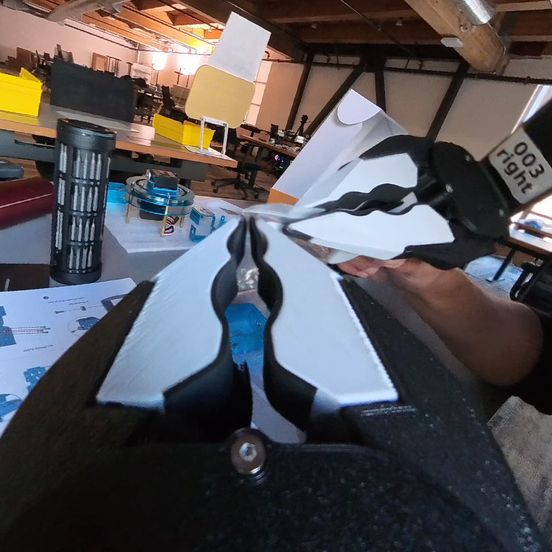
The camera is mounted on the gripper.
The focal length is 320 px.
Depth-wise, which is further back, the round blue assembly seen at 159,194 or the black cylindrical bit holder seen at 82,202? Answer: I'd go with the round blue assembly.
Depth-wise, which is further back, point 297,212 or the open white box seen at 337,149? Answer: I'd go with the open white box seen at 337,149.
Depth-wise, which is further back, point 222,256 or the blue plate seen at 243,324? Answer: I'd go with the blue plate seen at 243,324.
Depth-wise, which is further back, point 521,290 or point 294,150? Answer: I'd go with point 294,150.
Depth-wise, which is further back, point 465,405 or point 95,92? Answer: I'd go with point 95,92.
